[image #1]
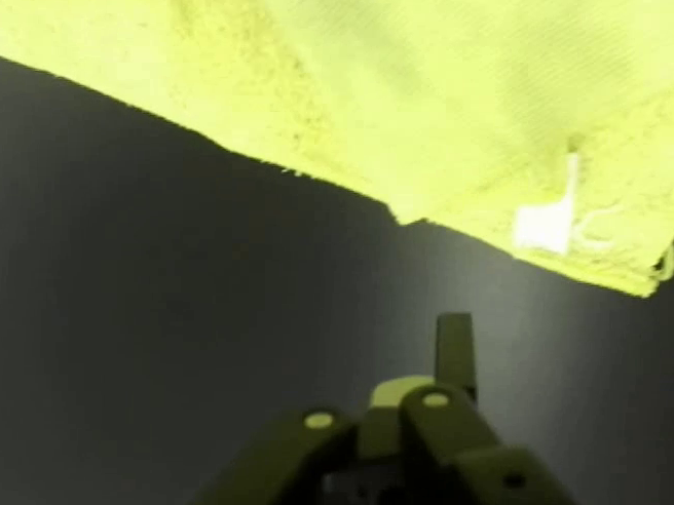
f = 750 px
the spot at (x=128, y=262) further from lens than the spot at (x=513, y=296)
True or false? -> True.
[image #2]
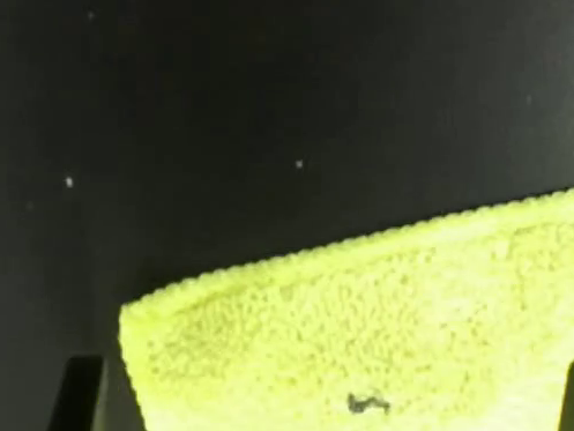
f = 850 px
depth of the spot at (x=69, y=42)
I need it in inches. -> 6.2 in.
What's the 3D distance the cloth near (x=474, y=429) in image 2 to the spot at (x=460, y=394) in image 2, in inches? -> 0.3 in.
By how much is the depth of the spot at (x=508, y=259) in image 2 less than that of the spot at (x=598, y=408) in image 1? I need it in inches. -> 4.3 in.
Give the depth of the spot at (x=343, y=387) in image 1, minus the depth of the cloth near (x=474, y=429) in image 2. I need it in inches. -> 5.8 in.
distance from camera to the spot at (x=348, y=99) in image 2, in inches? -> 6.6 in.
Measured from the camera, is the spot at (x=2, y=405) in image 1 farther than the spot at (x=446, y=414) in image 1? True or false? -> True.
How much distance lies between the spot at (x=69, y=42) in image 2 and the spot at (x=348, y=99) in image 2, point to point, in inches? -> 2.1 in.
